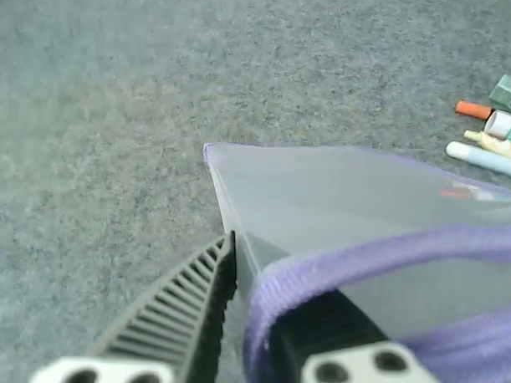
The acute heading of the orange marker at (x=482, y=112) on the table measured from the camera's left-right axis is 22 deg.
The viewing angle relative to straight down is 29 deg.
